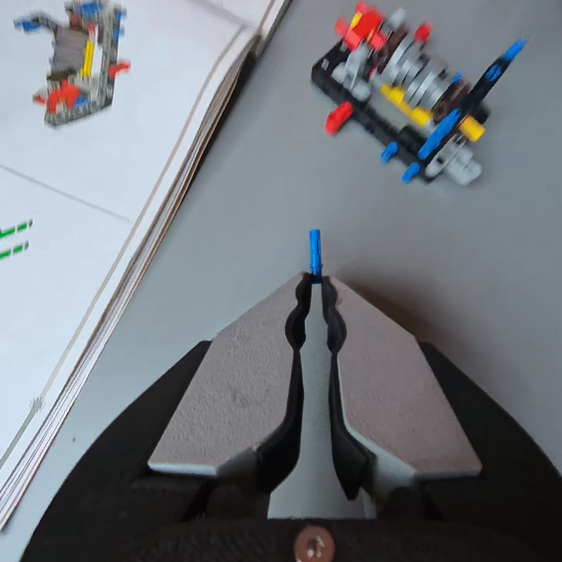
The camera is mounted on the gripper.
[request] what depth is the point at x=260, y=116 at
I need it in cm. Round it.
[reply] 20 cm.
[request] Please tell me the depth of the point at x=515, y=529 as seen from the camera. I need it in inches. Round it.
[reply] 2 in.
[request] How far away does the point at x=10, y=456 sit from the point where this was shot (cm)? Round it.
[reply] 15 cm.
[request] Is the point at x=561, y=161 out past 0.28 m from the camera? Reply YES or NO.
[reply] NO.
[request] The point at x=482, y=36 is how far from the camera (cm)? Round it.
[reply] 21 cm.
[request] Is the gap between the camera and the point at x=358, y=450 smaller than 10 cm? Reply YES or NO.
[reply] YES.
